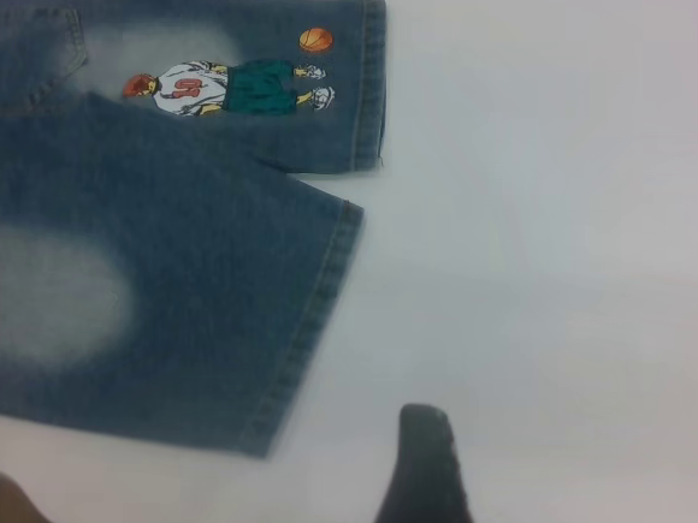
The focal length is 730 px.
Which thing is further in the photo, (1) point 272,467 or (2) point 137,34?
(2) point 137,34

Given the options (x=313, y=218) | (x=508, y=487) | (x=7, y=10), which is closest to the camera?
(x=508, y=487)

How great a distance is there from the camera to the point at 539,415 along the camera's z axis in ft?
1.360

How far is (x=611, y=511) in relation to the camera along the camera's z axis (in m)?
0.385

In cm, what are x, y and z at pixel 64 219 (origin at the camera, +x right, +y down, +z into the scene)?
(-19.9, -3.0, 51.0)

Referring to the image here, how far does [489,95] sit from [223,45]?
21.7cm

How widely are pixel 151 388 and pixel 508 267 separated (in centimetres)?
23.3

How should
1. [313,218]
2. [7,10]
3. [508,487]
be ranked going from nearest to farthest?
[508,487], [313,218], [7,10]

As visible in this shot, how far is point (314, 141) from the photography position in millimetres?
531

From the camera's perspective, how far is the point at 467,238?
18.94 inches

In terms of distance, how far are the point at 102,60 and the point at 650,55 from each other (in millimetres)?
426

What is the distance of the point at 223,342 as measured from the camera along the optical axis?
45.1 cm

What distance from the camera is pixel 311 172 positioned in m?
0.518

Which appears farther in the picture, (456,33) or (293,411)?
(456,33)

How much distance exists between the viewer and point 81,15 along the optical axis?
623 millimetres

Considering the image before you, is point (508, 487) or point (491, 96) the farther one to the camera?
point (491, 96)

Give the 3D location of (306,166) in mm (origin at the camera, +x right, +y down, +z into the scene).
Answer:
(-30, -68, 520)

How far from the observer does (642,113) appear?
0.527 metres

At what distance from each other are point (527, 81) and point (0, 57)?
1.392 ft

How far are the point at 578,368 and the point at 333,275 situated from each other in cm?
15.7

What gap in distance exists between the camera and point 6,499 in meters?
0.408

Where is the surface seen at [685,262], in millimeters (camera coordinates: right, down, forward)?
(207, 1, 461)

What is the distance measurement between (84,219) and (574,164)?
1.118 feet
